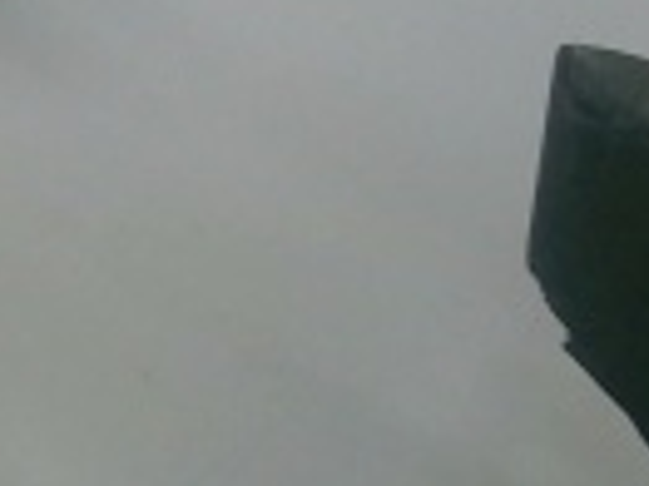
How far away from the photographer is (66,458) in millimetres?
207

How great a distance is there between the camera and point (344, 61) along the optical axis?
269 millimetres

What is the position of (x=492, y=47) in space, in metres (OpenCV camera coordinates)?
(0.040, -0.049, 0.273)

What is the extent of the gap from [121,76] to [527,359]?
0.380 feet

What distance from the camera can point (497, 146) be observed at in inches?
10.07

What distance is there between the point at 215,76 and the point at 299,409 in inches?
3.55

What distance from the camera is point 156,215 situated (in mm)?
240

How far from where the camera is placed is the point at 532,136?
0.847 ft

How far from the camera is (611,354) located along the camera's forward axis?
0.317ft

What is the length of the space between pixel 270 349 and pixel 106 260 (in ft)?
0.135

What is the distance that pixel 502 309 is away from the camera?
0.232 metres

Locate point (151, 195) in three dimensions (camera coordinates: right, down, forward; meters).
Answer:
(-0.040, -0.011, 0.243)

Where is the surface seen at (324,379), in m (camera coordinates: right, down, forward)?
(-0.001, 0.027, 0.220)

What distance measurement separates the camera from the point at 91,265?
232mm

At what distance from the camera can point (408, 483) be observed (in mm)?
209
